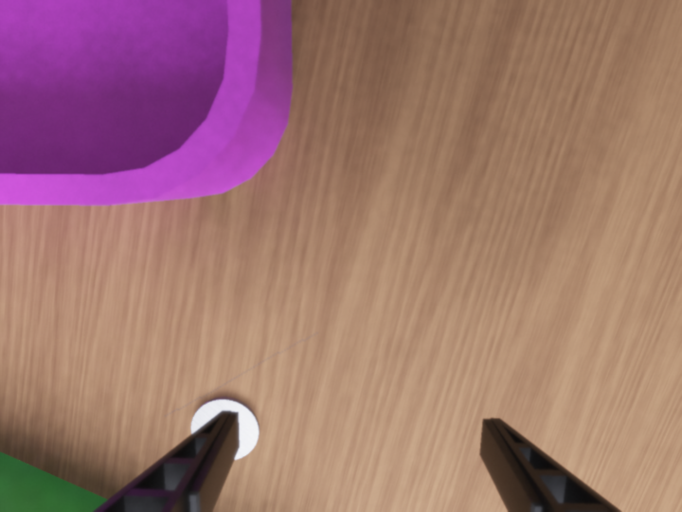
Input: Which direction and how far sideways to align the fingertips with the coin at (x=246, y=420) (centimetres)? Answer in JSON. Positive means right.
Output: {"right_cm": -4.0}
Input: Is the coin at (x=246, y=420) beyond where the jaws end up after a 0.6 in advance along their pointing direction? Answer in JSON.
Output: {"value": true}
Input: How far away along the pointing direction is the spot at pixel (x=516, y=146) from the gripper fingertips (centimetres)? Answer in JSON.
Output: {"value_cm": 3.6}
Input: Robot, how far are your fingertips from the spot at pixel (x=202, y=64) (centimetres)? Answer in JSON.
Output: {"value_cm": 11.6}
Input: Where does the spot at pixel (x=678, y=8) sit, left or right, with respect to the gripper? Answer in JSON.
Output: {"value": "right"}
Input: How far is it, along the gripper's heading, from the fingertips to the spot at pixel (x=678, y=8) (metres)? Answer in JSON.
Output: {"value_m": 0.036}
